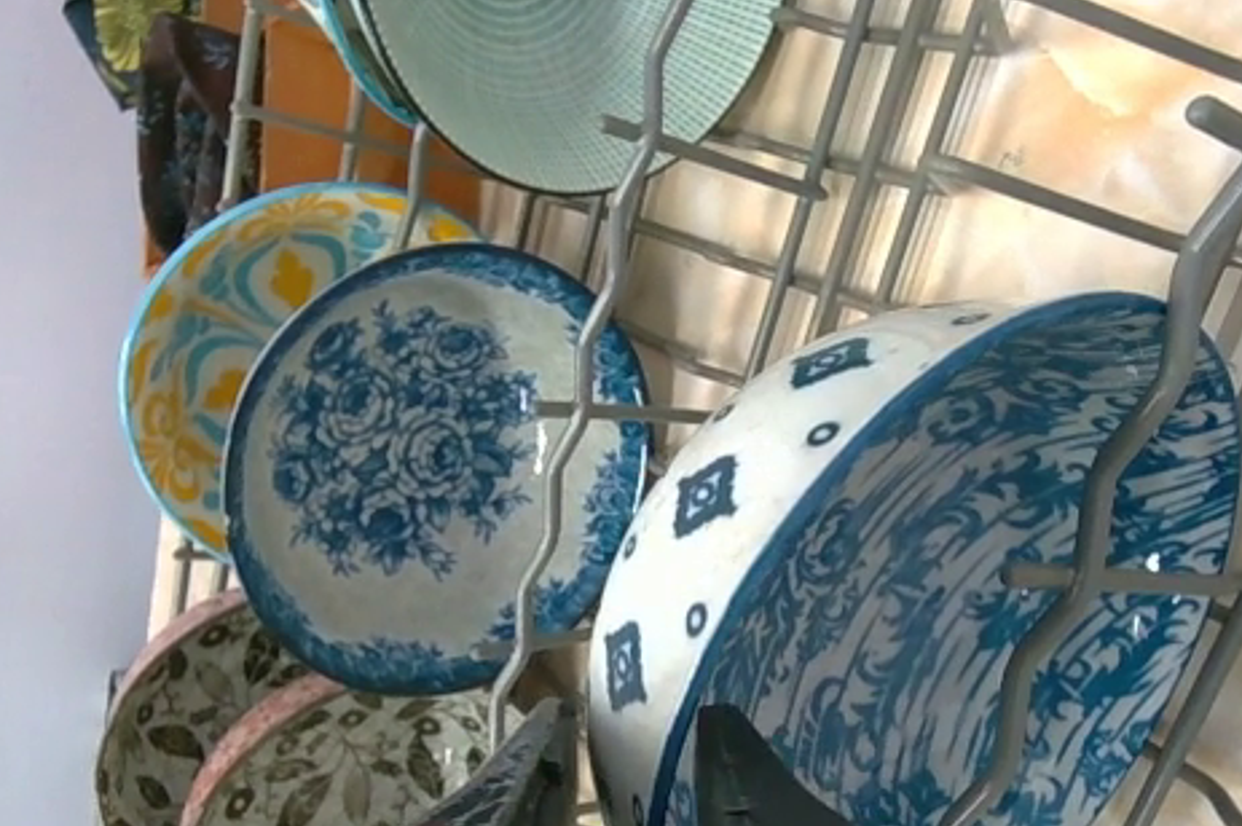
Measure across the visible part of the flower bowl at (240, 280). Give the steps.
Real size ≈ 9.4 cm
Opposite edges: (148, 489), (315, 186)
Apparent size = √((315 − 148)² + (489 − 186)²) = 346 px
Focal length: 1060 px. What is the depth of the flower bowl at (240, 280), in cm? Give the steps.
Distance from the camera = focal length × real size / apparent size = 1060 × 9.4 / 346 = 28.8 cm
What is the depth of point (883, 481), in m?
0.17
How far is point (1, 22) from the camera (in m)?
0.58
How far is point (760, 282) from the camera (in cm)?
27.3
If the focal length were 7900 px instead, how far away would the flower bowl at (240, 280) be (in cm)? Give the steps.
Distance from the camera = focal length × real size / apparent size = 7900 × 9.4 / 346 = 214.6 cm
